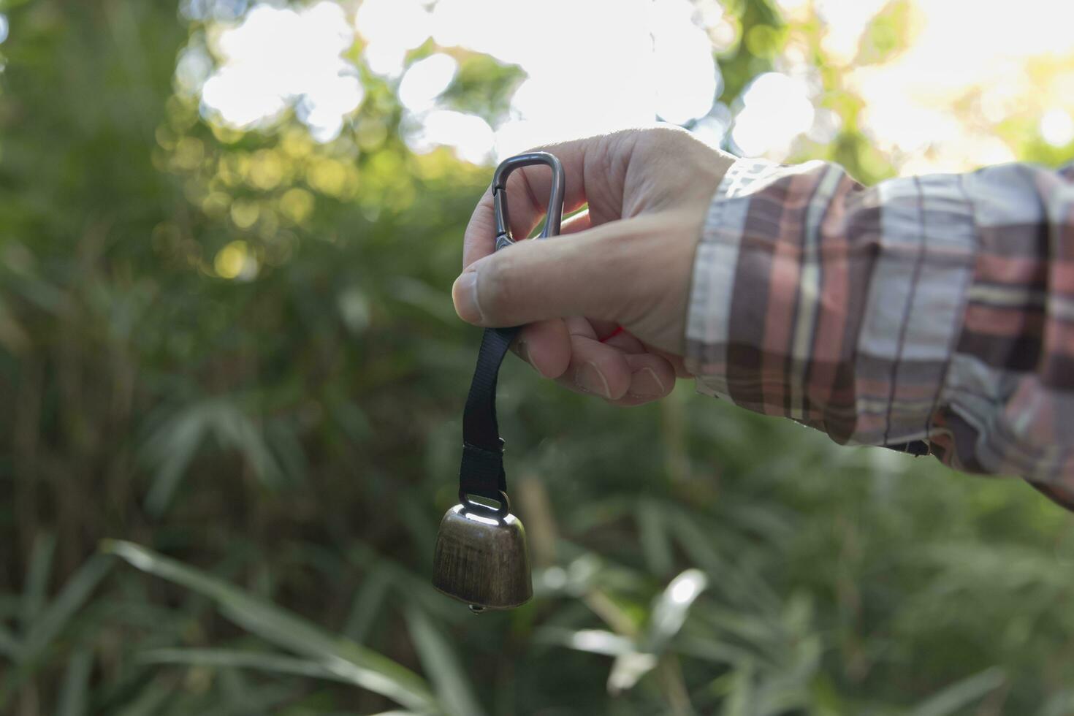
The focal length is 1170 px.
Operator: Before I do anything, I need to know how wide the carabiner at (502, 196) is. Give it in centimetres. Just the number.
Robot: 2.9
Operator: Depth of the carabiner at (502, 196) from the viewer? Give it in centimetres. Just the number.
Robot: 46.1
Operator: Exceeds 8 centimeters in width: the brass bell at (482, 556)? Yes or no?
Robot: no
